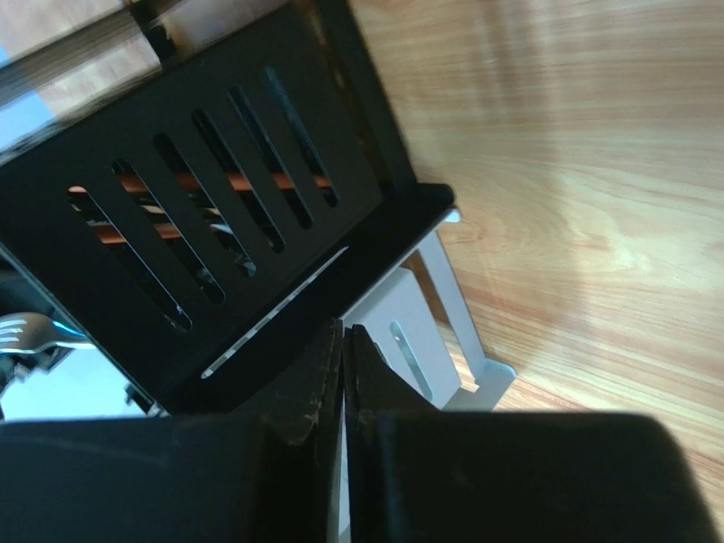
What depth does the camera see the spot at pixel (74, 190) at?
~11.8 cm
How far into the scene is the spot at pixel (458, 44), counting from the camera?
~15.0 cm
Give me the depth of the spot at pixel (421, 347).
~22.1 cm
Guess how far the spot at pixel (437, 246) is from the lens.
~22.3 cm
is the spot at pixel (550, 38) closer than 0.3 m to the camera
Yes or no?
yes
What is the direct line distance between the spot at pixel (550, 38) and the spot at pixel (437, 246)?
~10.7 cm
